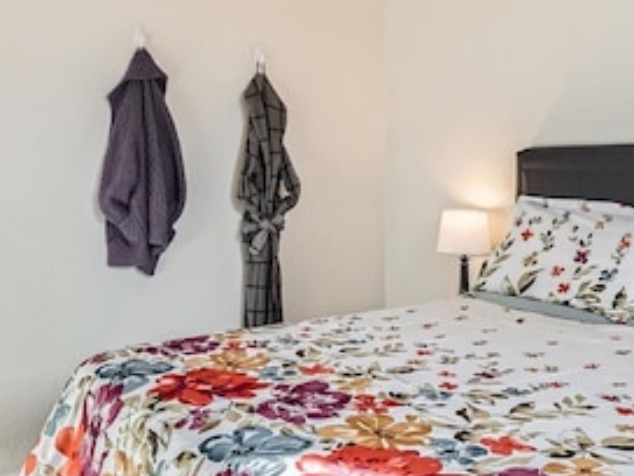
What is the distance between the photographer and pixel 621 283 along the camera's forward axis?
8.32 ft

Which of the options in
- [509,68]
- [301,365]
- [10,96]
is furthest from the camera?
[509,68]

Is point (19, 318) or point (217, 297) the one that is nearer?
point (19, 318)

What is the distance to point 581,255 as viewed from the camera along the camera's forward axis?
8.80 ft

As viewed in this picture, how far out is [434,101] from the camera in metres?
3.77

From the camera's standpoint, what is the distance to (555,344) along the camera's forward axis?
221cm

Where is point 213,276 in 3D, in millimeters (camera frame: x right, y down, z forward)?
(-463, 160, 3399)

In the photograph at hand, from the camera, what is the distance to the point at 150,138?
300 cm

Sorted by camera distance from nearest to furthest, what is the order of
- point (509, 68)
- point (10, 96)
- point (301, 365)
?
1. point (301, 365)
2. point (10, 96)
3. point (509, 68)

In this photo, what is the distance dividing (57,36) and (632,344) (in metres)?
2.30

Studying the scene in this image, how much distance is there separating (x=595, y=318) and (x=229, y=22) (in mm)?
1986

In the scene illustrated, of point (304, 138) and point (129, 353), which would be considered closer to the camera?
point (129, 353)

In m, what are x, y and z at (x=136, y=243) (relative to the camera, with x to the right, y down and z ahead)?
(-0.73, 0.01, 3.05)

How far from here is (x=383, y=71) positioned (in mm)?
4012

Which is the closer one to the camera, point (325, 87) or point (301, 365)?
point (301, 365)

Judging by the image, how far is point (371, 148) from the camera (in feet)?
13.1

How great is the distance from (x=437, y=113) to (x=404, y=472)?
269cm

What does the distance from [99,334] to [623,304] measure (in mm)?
1984

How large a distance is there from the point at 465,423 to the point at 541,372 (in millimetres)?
457

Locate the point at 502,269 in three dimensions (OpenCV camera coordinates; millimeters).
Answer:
(708, 110, 2912)

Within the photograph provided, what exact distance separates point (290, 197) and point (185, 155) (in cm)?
54

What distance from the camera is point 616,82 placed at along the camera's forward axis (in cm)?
298

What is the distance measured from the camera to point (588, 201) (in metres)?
2.89
